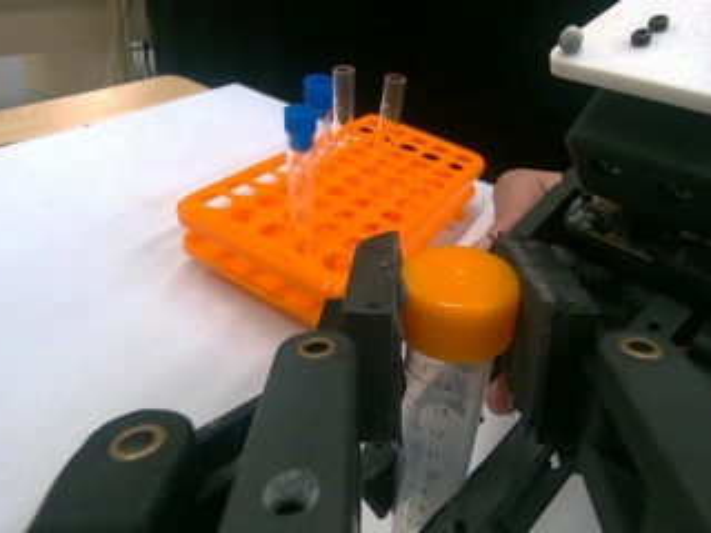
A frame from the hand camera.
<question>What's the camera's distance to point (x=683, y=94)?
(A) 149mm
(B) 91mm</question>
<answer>(B)</answer>
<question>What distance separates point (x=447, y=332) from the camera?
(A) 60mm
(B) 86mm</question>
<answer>(B)</answer>
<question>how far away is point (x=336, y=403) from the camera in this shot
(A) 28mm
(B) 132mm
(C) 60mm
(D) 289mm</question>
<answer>(C)</answer>
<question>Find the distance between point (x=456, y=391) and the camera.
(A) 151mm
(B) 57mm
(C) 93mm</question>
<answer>(C)</answer>
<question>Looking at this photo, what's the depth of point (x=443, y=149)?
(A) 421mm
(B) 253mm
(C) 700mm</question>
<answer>(A)</answer>
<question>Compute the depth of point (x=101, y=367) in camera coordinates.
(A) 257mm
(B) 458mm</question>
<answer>(A)</answer>
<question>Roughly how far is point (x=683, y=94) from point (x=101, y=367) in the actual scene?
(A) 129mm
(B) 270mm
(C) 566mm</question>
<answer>(B)</answer>
